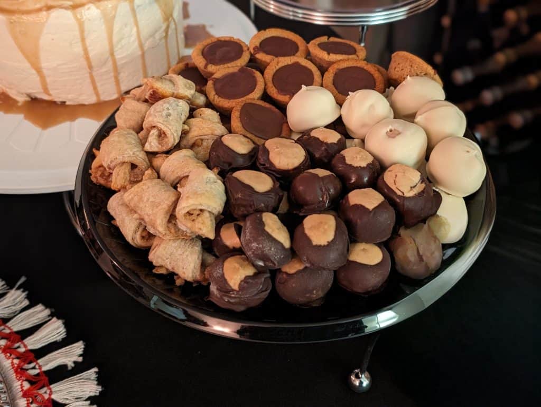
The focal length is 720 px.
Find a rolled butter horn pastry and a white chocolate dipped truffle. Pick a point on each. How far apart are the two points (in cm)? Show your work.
Rolled butter horn pastry: pixel (201, 202), depth ≈ 42.4 cm
White chocolate dipped truffle: pixel (397, 143), depth ≈ 45.6 cm
Gap in the image plane ≈ 12.7 cm
Depth gap = 45.6 − 42.4 = 3.2 cm
Total distance = √(gap in the image plane² + depth gap²) = √(12.7² + 3.2²) = 13.1 cm
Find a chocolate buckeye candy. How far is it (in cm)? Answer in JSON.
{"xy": [237, 283], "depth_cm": 40.9}
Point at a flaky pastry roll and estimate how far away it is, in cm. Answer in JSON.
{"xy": [157, 208], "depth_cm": 43.7}
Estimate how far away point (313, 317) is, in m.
0.41
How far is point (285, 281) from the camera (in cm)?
41.8
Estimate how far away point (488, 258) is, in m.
0.64
